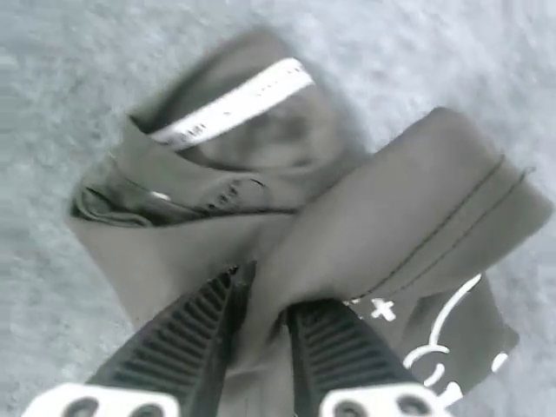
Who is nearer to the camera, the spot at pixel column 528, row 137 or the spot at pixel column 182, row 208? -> The spot at pixel column 182, row 208.
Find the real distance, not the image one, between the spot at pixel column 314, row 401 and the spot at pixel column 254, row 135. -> Roughly 0.092 metres.
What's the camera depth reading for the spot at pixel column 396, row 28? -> Roughly 0.153 metres.
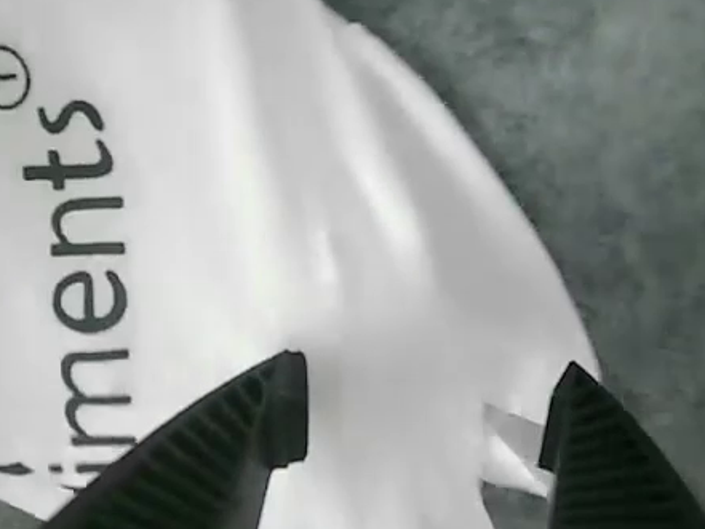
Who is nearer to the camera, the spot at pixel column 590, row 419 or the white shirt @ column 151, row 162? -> The spot at pixel column 590, row 419.
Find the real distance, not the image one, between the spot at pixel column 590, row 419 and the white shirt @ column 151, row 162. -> Roughly 0.091 metres.
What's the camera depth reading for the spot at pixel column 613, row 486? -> Roughly 0.096 metres.
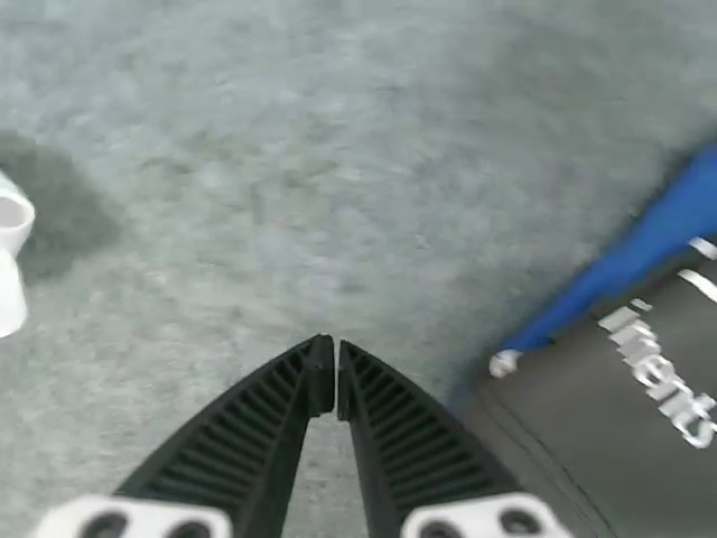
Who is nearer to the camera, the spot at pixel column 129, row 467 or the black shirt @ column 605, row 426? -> The black shirt @ column 605, row 426.
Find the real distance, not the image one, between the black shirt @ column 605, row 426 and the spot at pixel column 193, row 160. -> Roughly 0.194 metres.
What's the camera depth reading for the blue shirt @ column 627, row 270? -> Roughly 0.200 metres.
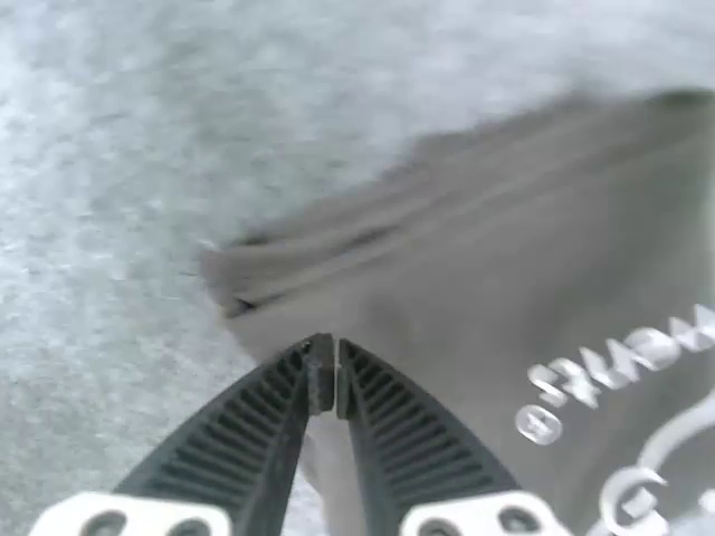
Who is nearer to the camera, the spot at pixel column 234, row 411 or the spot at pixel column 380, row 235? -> The spot at pixel column 234, row 411.
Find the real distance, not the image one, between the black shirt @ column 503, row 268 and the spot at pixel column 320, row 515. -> Roughly 0.129 metres.
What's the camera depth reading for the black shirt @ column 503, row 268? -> Roughly 0.162 metres.
